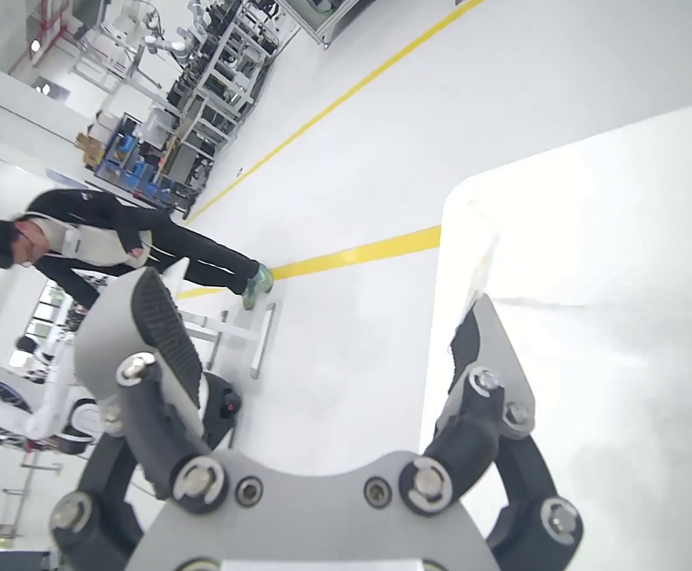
**Which one is closer up, the spot at (9, 147) or the spot at (25, 310)?**
the spot at (9, 147)

**Along the viewing direction, how far away is the spot at (360, 96)?**
2.10 meters

**Find the difference in distance from the camera, the spot at (251, 314) versus the spot at (162, 232).**
0.57 meters

**Would the spot at (112, 551) be farther from the viewpoint than the spot at (296, 255)? (Y/N)**
N

